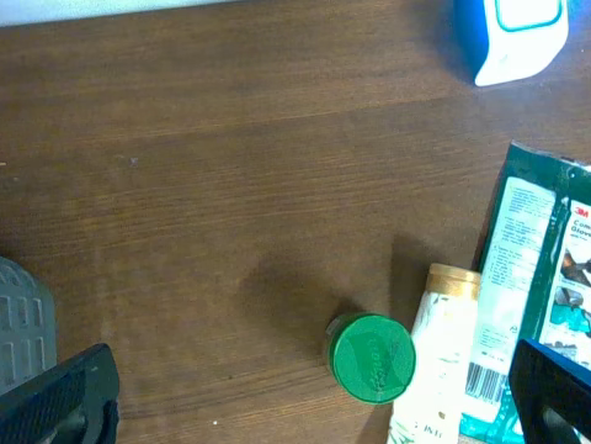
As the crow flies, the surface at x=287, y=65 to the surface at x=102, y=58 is 19.6 cm.
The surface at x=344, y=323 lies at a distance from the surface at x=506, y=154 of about 26.9 cm.
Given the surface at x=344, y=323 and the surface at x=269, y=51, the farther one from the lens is the surface at x=269, y=51.
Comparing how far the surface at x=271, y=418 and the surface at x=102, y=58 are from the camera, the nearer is the surface at x=271, y=418.
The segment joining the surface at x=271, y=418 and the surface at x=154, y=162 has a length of 27.5 cm.
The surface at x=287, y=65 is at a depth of 44.0 cm.
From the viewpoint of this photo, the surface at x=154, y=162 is 41.4 cm away.
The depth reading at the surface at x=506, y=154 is 42.9 cm.
